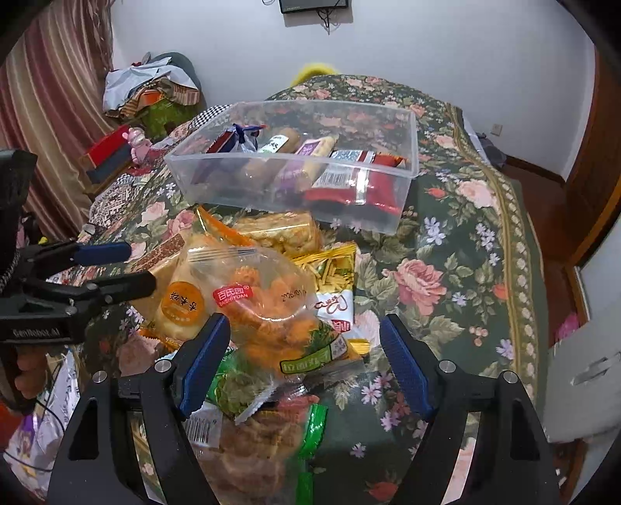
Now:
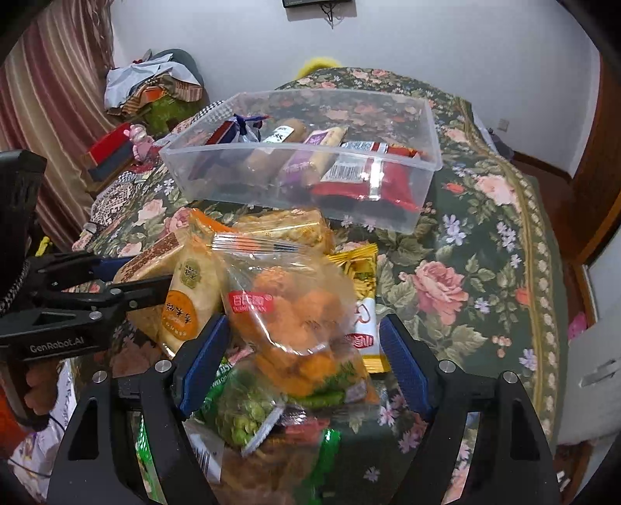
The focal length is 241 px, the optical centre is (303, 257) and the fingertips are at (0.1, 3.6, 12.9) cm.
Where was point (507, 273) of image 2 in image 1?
[485, 270]
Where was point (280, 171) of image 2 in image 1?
[275, 178]
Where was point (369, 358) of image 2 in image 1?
[351, 342]
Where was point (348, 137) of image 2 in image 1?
[340, 145]
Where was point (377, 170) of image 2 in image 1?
[362, 177]
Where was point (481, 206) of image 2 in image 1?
[461, 209]
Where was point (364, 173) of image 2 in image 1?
[351, 180]
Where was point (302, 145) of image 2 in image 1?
[295, 155]
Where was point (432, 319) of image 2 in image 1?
[411, 310]
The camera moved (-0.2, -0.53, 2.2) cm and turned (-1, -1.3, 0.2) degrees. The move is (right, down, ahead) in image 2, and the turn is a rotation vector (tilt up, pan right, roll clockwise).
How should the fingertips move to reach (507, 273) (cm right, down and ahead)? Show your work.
In image 1: (485, 270)
Lens distortion: too large to triangulate
Estimated depth ≈ 15.3 cm
Right of the camera ≈ 17.9 cm
Down from the camera ≈ 1.4 cm
From the fingertips = (right, down, depth) - fingertips = (17.9, 1.4, 15.3) - (0.1, 3.6, 12.9) = (17.8, -2.2, 2.4) cm
Would closing now pinch that exact spot? no
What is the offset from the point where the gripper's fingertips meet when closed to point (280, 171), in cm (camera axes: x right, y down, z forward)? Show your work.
In image 1: (275, 178)
Lens distortion: small
Without the rotation = (275, 178) rotated by (1, 1.3, -0.2) degrees = (280, 174)
Parallax in y = 174 - 171 = 3 px, too small to triangulate
Estimated depth ≈ 18.2 cm
Right of the camera ≈ -1.8 cm
Down from the camera ≈ -6.8 cm
From the fingertips = (right, down, depth) - fingertips = (-1.8, -6.8, 18.2) - (0.1, 3.6, 12.9) = (-1.9, -10.4, 5.3) cm
Would closing now pinch that exact spot? no
